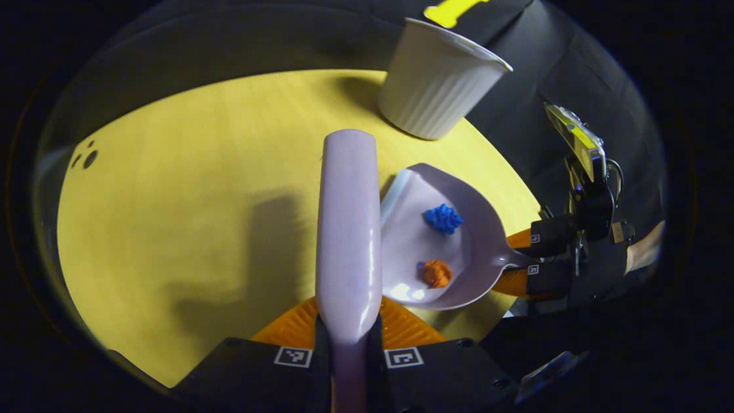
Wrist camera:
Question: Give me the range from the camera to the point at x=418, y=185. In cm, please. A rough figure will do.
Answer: About 29 centimetres from the camera.

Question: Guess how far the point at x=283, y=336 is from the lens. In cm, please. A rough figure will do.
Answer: I'd estimate 8 centimetres.

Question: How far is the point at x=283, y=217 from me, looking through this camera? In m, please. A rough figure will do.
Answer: That's 0.24 metres.

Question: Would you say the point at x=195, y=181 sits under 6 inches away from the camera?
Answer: no

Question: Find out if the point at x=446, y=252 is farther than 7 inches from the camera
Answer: yes

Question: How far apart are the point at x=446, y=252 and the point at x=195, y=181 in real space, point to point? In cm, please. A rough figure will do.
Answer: It comes to 36 centimetres.

